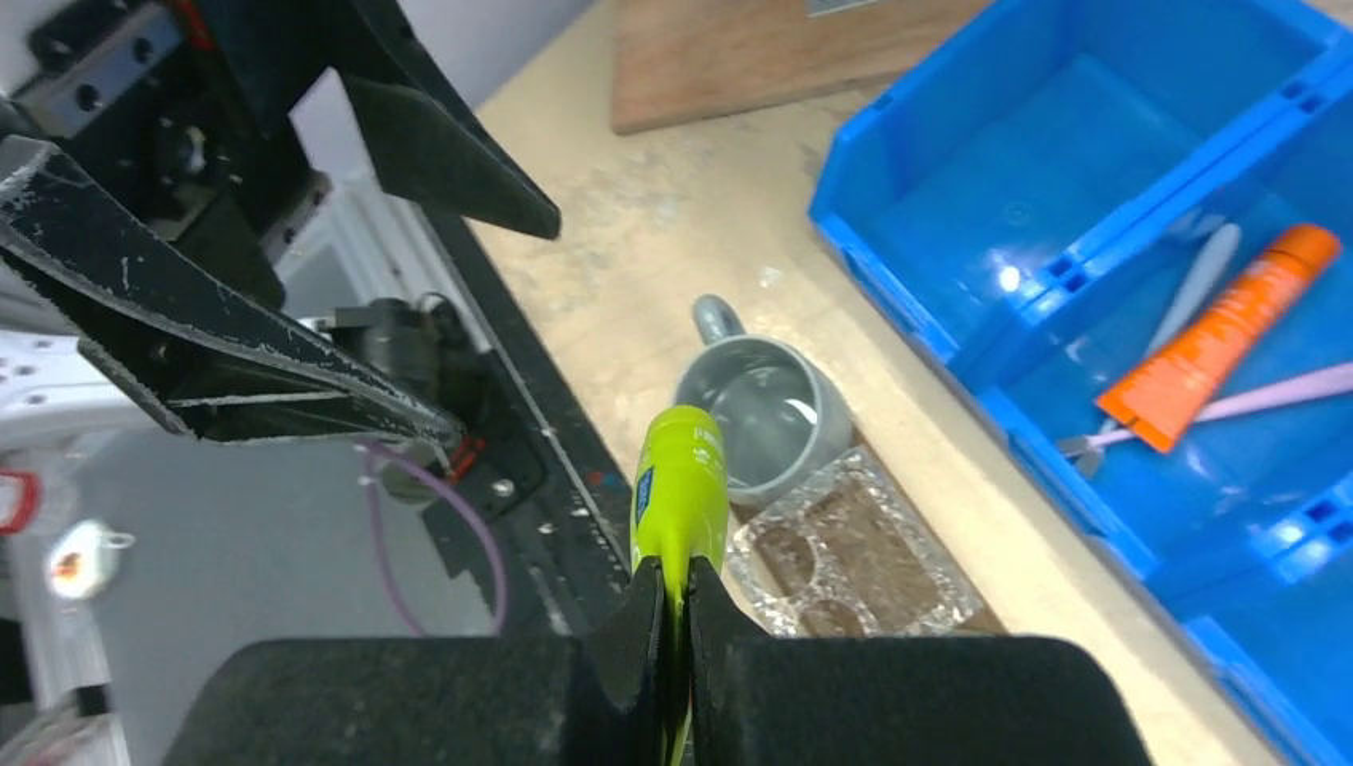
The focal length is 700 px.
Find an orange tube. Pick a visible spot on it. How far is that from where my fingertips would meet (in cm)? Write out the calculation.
Where the fingertips would meet: at (677, 562), depth: about 14.6 cm
Orange tube: at (1157, 398), depth: about 40.1 cm
Forward = object depth - fingertip depth = 40.1 - 14.6 = 25.5 cm
Right of the fingertips: about 27.6 cm
Down from the fingertips: about -3.2 cm
Straight-line distance = sqrt(forward^2 + right^2 + down^2) = sqrt(25.5^2 + 27.6^2 + (-3.2)^2) = 37.7 cm
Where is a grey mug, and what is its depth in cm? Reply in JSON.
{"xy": [753, 383], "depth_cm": 47.0}
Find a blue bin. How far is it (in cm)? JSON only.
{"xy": [1082, 99], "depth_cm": 47.2}
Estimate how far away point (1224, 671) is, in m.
0.339
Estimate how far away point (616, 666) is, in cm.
8.1
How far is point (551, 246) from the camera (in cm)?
60.5
